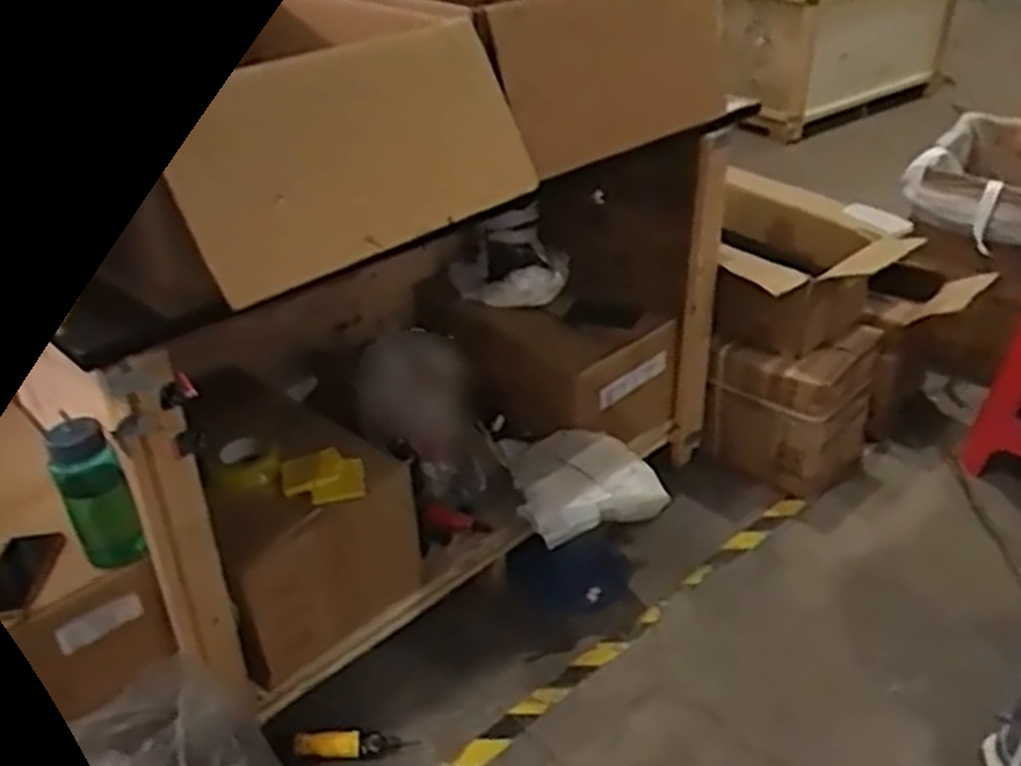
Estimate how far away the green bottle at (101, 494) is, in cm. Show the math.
Opposite edges: (65, 419), (126, 566)
Real span ≈ 20.8 cm
Span in the image = sqrt((126 - 65)^2 + (566 - 419)^2) = 159 px
Focal length ≈ 920 px
Depth = focal length * real span / span in the image = 920 * 20.8 / 159 = 120.4 cm
